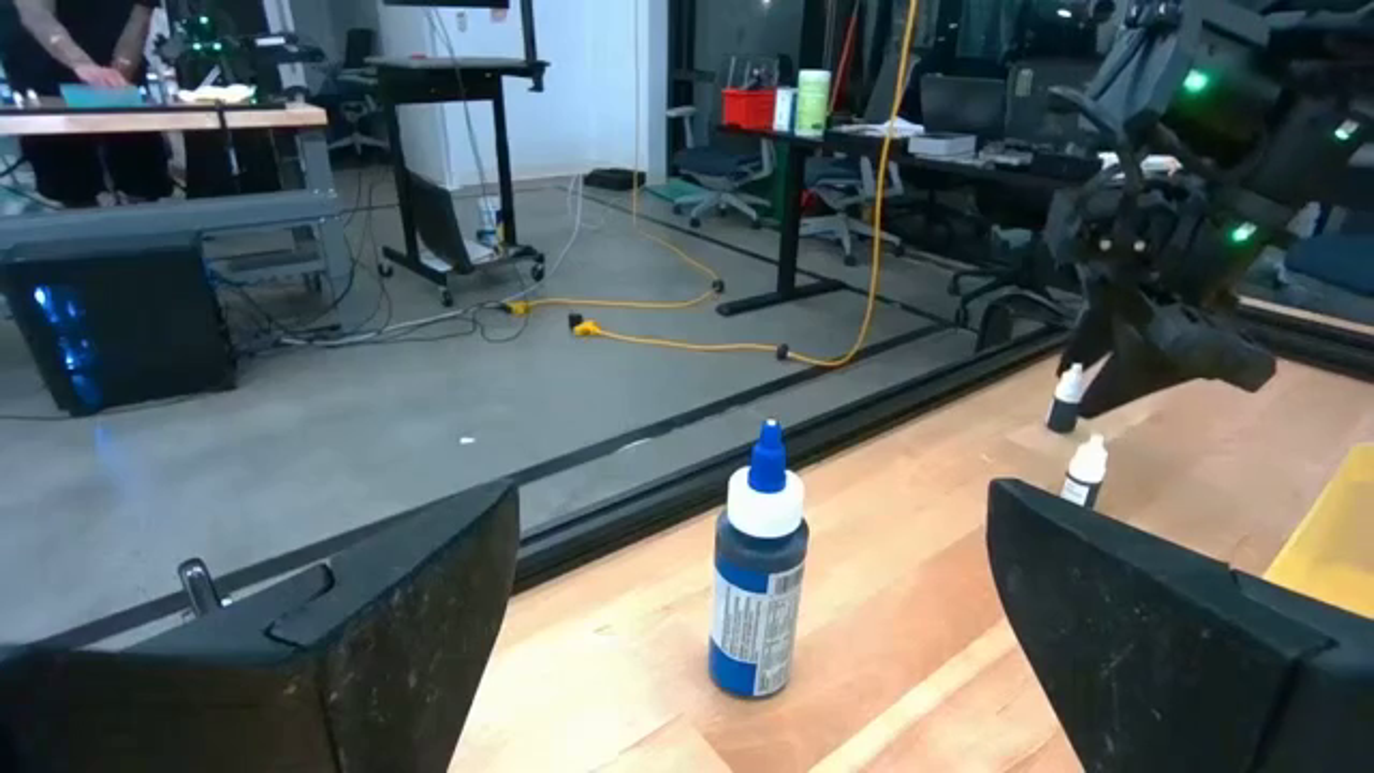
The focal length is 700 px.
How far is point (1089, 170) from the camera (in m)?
1.856
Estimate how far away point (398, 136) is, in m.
2.793
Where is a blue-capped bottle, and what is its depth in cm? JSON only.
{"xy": [761, 527], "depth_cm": 24.4}
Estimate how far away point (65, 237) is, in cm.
201.2
